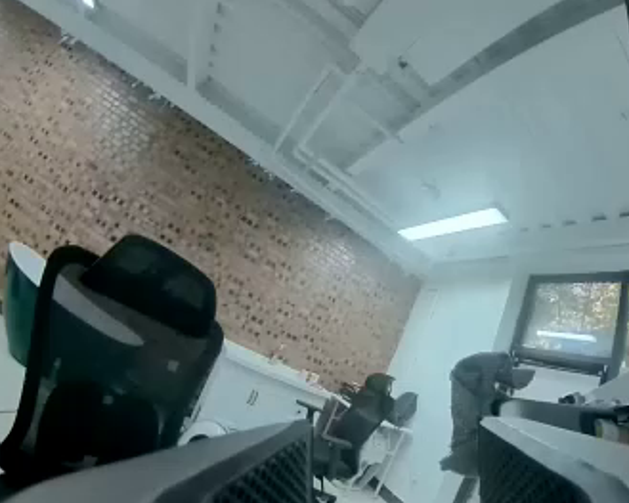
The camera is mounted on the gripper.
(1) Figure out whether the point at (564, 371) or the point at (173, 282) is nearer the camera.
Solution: the point at (173, 282)
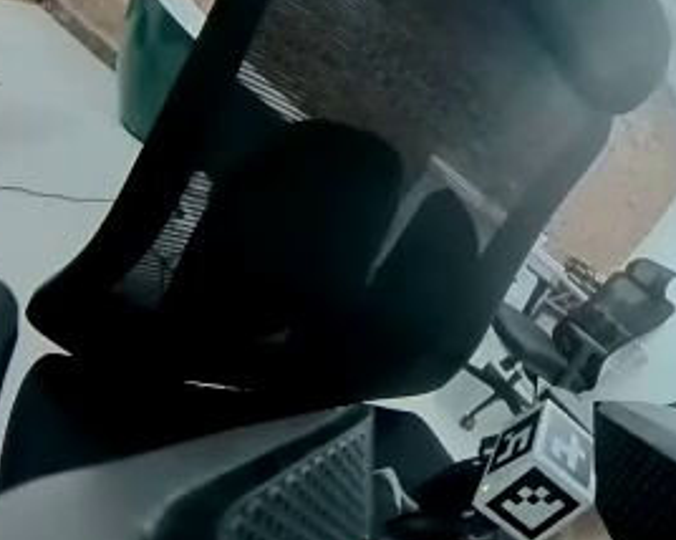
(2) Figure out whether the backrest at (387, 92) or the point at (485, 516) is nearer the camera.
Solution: the point at (485, 516)
